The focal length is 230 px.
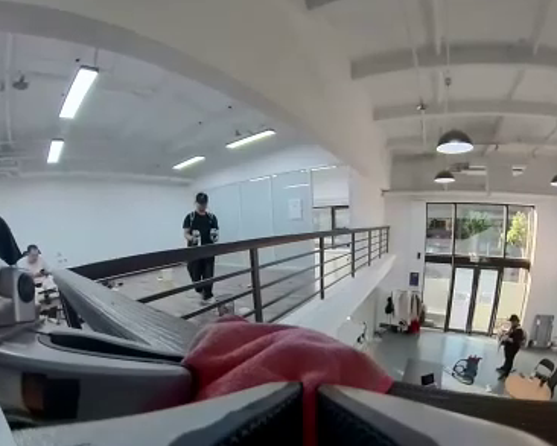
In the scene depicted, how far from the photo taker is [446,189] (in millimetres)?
5519

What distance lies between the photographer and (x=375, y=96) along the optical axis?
4.00 meters

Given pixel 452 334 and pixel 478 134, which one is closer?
pixel 478 134

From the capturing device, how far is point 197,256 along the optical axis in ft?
4.44

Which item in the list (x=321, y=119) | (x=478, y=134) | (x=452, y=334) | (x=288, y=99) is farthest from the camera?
(x=452, y=334)

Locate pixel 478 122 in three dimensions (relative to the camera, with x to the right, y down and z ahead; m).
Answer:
(4.058, -2.362, 3.804)

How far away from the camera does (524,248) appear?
4208mm

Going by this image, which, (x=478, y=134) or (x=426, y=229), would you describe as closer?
(x=478, y=134)

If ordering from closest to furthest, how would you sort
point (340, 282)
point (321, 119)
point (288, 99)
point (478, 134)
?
point (288, 99) < point (321, 119) < point (340, 282) < point (478, 134)

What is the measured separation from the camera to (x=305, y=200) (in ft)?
16.70

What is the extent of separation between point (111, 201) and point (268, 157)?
13.089 ft

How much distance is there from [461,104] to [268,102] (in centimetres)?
402.0

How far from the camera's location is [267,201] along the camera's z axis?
5603 mm

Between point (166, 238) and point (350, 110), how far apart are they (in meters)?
5.55

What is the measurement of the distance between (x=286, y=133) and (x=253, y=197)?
172.1 cm

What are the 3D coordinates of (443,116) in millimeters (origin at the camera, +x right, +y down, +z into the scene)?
(3075, -2226, 3782)

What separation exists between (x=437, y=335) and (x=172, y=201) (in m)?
8.86

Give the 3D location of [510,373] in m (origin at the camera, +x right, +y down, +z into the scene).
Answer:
(5.163, 3.101, 2.884)

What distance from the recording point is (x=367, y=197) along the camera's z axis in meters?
5.20

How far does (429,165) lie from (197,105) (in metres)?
5.94

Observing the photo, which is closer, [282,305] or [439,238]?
[282,305]

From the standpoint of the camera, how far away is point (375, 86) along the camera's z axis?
3.68 metres

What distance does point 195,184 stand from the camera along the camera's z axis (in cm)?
701.3
